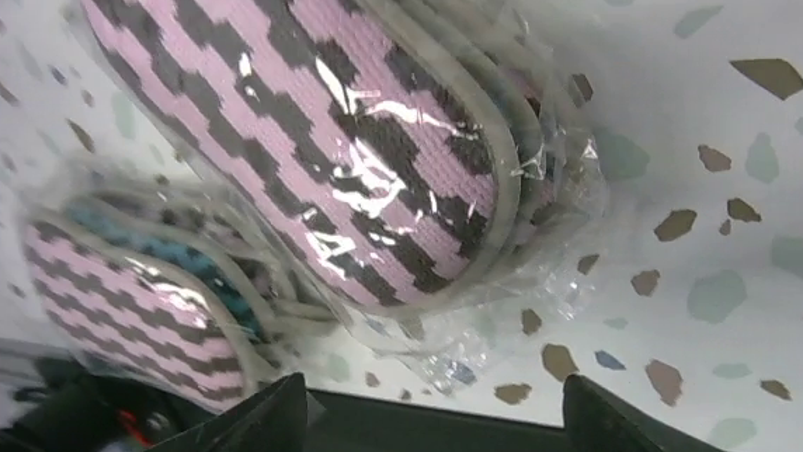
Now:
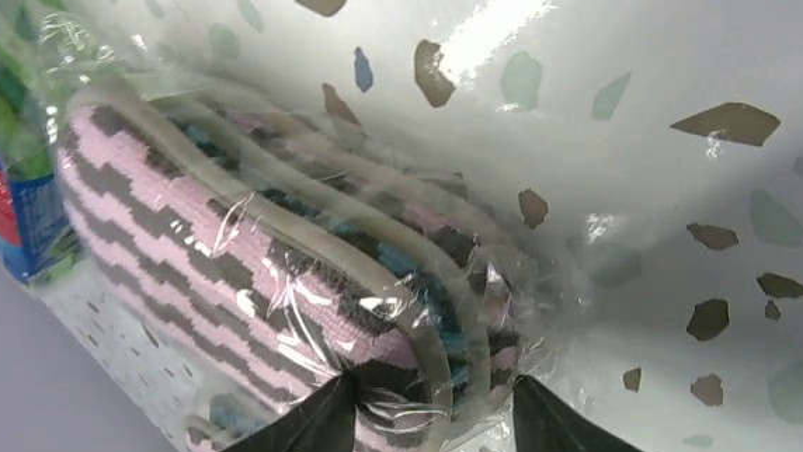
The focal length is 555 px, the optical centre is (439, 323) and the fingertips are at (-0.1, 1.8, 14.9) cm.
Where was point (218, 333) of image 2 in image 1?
[257, 124]
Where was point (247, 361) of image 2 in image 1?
[280, 165]
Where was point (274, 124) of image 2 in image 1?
out of view
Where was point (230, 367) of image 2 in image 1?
[247, 166]
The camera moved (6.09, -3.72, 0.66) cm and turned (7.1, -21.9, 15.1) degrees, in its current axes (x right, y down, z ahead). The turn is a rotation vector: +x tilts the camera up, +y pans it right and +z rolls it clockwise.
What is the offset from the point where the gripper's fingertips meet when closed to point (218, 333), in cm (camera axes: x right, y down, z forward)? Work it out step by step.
Same point in image 1: (257, 124)
Lens distortion: small
Corrected for the turn = (257, 124) rotated by (-7.1, 21.9, -15.1) degrees = (443, 230)
Shift in x = 443 - 218 = 225 px
Pixels from centre = 443 - 439 = 4 px
Depth = (focal length * move right - pixels from centre * move ahead) / shift = (555 * 6.09 - 4 * 0.66) / 225 = (3379.95 - 2.64) / 225 = 3377.31 / 225 = 15.0 cm
Right of the camera = (x - centre x) * depth / focal length = (218 - 439) * 15.0 / 555 = -6.0 cm
Down from the camera = (y - centre y) * depth / focal length = (333 - 323) * 15.0 / 555 = 0.3 cm
From the fingertips = (right, down, depth) - fingertips = (-6.0, 0.3, 15.0) - (-0.1, 1.8, 14.9) = (-5.9, -1.5, 0.1) cm
Between the fingers? no
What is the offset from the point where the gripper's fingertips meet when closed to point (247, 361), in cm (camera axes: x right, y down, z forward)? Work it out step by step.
Same point in image 1: (280, 165)
Lens distortion: small
Corrected for the turn = (280, 165) rotated by (-7.1, 21.9, -15.1) degrees = (471, 259)
Shift in x = 471 - 247 = 224 px
Pixels from centre = 471 - 439 = 32 px
Depth = (focal length * move right - pixels from centre * move ahead) / shift = (555 * 6.09 - 32 * 0.66) / 224 = (3379.95 - 21.12) / 224 = 3358.83 / 224 = 15.0 cm
Right of the camera = (x - centre x) * depth / focal length = (247 - 439) * 15.0 / 555 = -5.2 cm
Down from the camera = (y - centre y) * depth / focal length = (361 - 323) * 15.0 / 555 = 1.0 cm
From the fingertips = (right, down, depth) - fingertips = (-5.2, 1.0, 15.0) - (-0.1, 1.8, 14.9) = (-5.1, -0.8, 0.1) cm
Between the fingers? no
